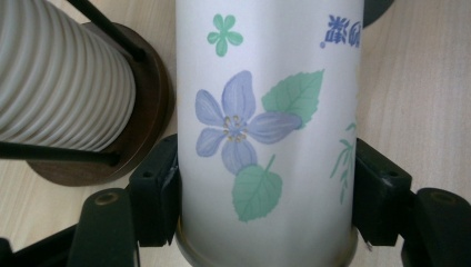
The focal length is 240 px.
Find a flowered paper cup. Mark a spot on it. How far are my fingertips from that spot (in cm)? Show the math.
Where the fingertips would meet: at (256, 149), depth: about 11.4 cm
Flowered paper cup: at (269, 52), depth: about 4.6 cm
Ahead = object depth - fingertip depth = 4.6 - 11.4 = -6.8 cm
Right of the fingertips: about -0.3 cm
Down from the fingertips: about -2.3 cm
Total distance = sqrt(ahead^2 + right^2 + down^2) = sqrt((-6.8)^2 + (-0.3)^2 + (-2.3)^2) = 7.2 cm
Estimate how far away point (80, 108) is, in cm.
10.9
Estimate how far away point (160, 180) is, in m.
0.064
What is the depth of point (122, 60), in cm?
13.8
